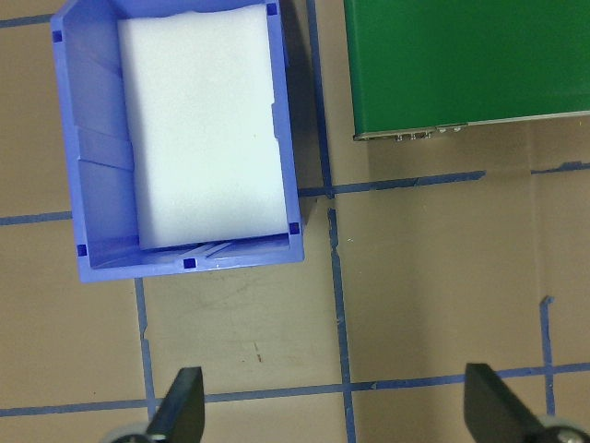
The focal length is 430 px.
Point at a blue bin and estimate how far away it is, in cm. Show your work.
Location: (99, 152)
Edge pixels: (65, 142), (289, 120)
Span in pixels = √((289 − 65)² + (142 − 120)²) = 225 px
True span ≈ 20.3 cm
Distance from the camera = focal length × true span / span in pixels = 430 × 20.3 / 225 = 38.8 cm
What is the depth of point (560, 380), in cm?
50.7
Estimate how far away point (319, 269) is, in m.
0.513
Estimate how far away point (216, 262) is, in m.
0.377
